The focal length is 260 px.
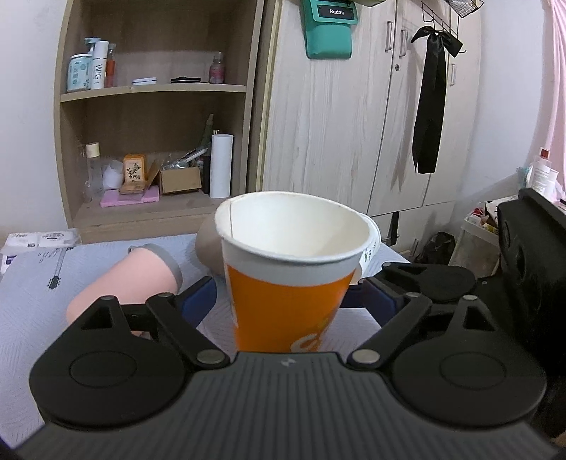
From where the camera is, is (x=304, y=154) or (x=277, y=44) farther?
(x=304, y=154)

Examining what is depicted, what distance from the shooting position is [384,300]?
0.116 m

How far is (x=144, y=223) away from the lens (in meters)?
0.581

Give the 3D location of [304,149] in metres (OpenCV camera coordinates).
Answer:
(0.047, -0.174, 0.655)

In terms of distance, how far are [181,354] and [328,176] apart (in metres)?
0.696

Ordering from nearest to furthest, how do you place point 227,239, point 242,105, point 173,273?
point 227,239, point 173,273, point 242,105

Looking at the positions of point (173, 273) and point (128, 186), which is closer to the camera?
point (173, 273)

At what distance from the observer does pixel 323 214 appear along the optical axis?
17.2 cm

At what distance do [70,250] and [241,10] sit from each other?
0.723 meters

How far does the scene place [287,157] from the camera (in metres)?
0.645

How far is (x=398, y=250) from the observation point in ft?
3.559

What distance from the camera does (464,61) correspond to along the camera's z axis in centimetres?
82.9

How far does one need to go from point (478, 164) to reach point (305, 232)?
1371 millimetres

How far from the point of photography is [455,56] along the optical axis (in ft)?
1.928

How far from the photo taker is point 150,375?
47 millimetres

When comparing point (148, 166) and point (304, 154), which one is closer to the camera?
point (304, 154)

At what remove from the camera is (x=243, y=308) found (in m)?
0.136

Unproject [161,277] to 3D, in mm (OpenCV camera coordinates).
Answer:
(-110, 53, 212)

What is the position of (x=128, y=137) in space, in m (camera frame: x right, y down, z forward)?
(-0.511, -0.260, 0.718)

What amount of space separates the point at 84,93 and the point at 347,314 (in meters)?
0.658

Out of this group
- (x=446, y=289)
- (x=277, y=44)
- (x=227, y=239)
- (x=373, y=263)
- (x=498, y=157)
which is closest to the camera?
(x=227, y=239)

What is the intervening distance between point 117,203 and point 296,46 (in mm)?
608

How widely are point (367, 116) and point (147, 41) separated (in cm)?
73.2
